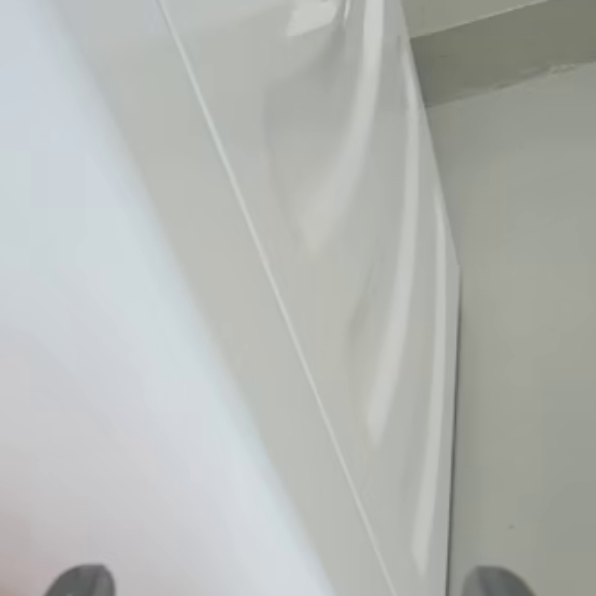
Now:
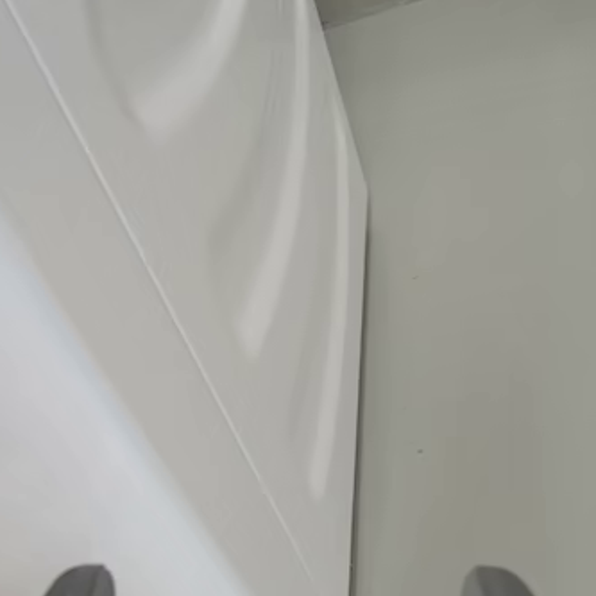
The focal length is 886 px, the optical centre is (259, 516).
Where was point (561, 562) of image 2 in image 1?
out of view
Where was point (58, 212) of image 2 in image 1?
[244, 321]
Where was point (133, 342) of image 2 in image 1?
[292, 433]
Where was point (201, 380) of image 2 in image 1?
[339, 463]
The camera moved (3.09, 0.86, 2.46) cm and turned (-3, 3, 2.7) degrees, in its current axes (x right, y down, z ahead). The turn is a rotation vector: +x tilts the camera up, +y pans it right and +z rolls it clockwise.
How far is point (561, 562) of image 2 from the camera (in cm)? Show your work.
In image 1: out of view, so can't triangulate
Depth by eye ≈ 44.3 cm
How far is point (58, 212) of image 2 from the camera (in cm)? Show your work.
In image 1: (244, 321)
Lens distortion: small
With the camera's turn undone = (244, 321) rotated by (3, -3, -2.7) degrees = (187, 273)
Shift in x = 187 - 58 = 129 px
Pixels from centre = 187 - 259 = -72 px
Depth = (focal length × move right - pixels from centre × move ahead) / shift = (886 × 3.09 - (-72) × 2.46) / 129 = (2737.74 - (-177.12)) / 129 = 2914.86 / 129 = 22.6 cm
